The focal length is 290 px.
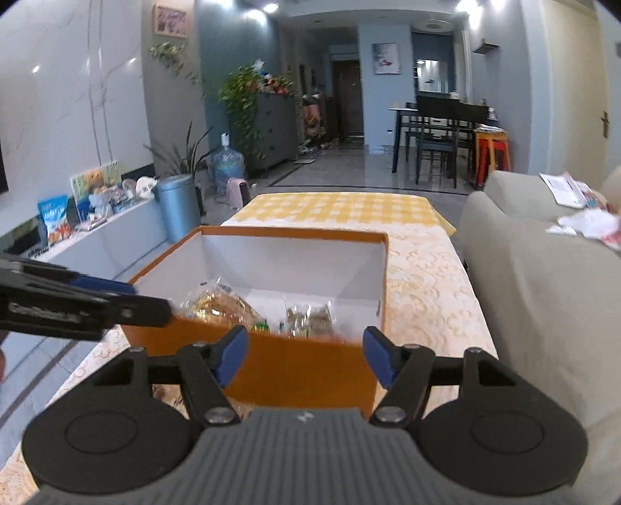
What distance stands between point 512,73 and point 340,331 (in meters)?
2.98

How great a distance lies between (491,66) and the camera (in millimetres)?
2183

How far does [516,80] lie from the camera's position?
1712 mm

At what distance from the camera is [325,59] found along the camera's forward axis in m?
4.94

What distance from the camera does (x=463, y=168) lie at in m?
3.15

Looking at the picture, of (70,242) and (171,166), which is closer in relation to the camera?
(70,242)

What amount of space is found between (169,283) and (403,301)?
349 mm

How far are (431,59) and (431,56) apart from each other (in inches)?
2.82

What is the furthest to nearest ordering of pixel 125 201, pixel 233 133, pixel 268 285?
pixel 233 133
pixel 125 201
pixel 268 285

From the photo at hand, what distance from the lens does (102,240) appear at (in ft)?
4.14

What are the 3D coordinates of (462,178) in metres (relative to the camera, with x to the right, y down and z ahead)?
(1.695, -0.924, 2.781)

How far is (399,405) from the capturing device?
60 millimetres

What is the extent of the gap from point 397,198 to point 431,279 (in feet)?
1.60

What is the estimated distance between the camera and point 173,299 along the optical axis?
39.5cm

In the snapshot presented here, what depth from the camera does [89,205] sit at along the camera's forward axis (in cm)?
131.6

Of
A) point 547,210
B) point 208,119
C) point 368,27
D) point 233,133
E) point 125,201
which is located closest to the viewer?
point 547,210

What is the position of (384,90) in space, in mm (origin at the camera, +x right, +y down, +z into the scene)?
(1282, -2901, 4169)

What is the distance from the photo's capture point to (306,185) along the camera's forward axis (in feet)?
8.99

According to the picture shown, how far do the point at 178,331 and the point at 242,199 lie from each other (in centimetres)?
196.0

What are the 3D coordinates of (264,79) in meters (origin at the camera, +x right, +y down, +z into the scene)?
(-0.496, -2.099, 2.831)

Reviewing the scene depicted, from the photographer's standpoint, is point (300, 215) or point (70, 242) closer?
point (300, 215)

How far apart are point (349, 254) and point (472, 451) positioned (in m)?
0.36

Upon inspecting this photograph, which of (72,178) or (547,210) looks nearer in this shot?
(547,210)
